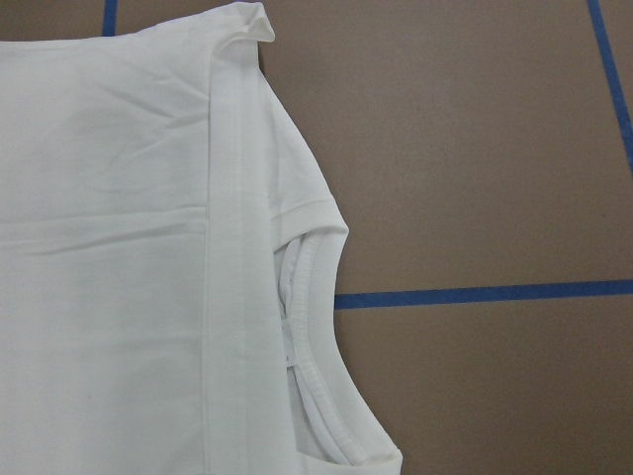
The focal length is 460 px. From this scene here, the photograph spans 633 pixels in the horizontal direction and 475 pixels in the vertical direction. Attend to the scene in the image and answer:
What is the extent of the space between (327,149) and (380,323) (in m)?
0.129

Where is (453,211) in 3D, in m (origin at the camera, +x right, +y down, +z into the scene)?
(0.096, -0.017, 0.322)

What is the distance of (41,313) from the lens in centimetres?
29.2

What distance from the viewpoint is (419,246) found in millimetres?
314

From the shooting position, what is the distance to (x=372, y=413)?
28.3 cm

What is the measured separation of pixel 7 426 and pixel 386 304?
24.4cm

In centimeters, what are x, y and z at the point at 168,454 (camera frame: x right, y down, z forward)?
(-8.8, 12.9, 26.9)

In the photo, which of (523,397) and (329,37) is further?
(329,37)

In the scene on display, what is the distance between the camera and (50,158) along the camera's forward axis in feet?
1.062

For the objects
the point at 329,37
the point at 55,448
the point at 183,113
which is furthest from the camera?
the point at 329,37

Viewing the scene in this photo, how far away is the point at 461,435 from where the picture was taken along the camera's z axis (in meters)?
0.281

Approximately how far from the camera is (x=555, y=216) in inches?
12.75

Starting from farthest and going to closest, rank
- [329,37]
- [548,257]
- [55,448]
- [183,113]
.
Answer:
[329,37] > [183,113] > [548,257] > [55,448]

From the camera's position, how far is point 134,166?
324mm

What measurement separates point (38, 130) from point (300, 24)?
0.696 ft

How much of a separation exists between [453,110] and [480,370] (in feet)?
0.618

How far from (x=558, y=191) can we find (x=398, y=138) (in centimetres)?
12.1

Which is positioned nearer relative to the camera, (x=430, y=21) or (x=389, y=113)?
(x=389, y=113)

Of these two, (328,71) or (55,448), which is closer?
(55,448)

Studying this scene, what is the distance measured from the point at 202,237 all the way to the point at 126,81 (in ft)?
0.452

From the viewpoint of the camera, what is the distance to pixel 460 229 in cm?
31.9

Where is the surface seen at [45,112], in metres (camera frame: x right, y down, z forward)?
(-0.200, -0.091, 0.334)

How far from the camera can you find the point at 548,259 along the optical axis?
315 mm
